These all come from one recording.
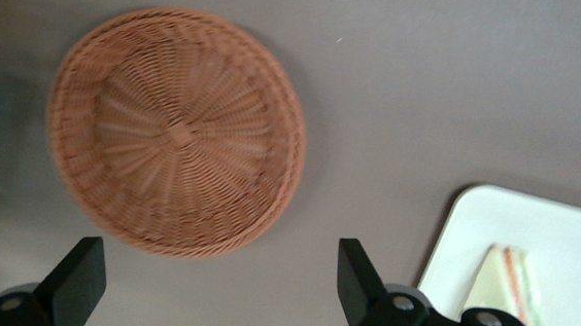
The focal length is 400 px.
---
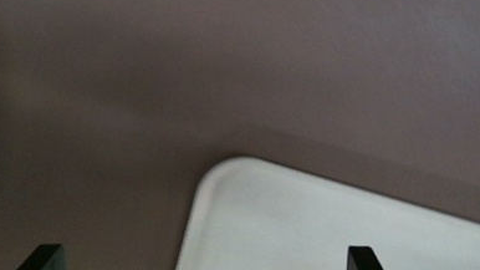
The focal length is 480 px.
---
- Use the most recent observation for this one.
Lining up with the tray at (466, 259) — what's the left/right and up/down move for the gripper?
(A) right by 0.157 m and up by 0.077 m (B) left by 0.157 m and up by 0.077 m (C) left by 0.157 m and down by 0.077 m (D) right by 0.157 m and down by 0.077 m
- (D) right by 0.157 m and down by 0.077 m
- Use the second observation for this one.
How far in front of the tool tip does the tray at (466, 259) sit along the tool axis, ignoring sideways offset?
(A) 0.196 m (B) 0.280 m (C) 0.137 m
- (C) 0.137 m
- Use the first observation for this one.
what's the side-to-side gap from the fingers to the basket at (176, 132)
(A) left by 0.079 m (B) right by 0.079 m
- (A) left by 0.079 m
